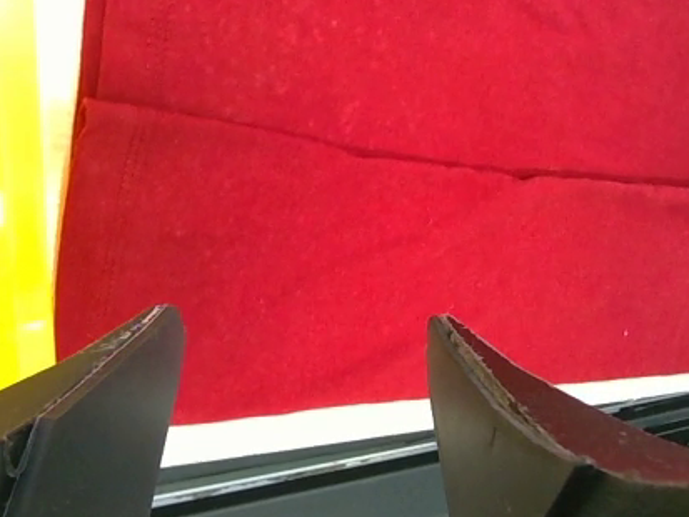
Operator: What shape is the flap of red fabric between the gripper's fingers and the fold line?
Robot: Roughly rectangular
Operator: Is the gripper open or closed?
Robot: The gripper is open.
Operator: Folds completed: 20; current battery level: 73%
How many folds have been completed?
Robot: 20 folds
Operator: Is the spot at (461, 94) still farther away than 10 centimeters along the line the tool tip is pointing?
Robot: yes
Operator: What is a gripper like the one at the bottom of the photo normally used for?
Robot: It is used for grasping and holding objects so they can be moved.
